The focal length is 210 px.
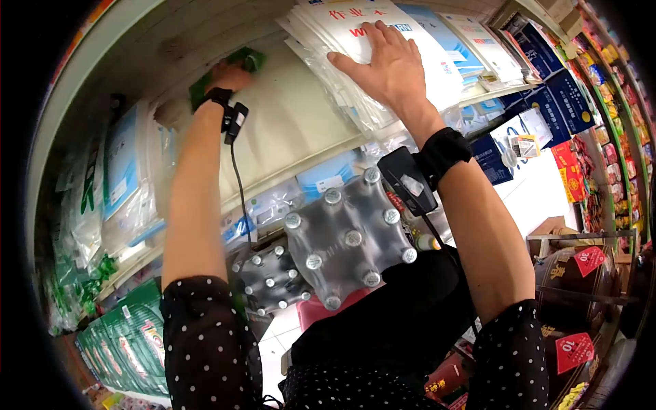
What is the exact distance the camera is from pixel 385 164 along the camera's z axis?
201 mm

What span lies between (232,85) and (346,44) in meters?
0.257

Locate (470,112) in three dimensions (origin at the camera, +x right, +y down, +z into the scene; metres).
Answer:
(0.523, -0.410, 0.726)

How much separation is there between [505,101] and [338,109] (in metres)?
1.082

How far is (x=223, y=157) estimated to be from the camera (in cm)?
32.6

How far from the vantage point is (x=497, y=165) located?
1.861 feet

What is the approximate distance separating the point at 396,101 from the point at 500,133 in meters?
0.600

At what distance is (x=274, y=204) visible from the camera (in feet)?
1.937

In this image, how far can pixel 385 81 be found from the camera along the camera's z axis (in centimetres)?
20.0

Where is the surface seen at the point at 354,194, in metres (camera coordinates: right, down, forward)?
(0.010, -0.021, 0.347)

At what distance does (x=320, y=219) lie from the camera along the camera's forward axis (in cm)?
36.8

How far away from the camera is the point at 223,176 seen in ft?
1.052

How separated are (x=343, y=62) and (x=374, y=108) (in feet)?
0.233

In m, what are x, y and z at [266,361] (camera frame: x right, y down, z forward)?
(-0.368, 0.687, 0.700)

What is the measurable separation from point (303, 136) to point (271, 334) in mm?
818

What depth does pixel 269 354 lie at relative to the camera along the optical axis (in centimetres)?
71.1

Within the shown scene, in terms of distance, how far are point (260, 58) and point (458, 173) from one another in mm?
436

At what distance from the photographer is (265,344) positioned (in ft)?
2.386
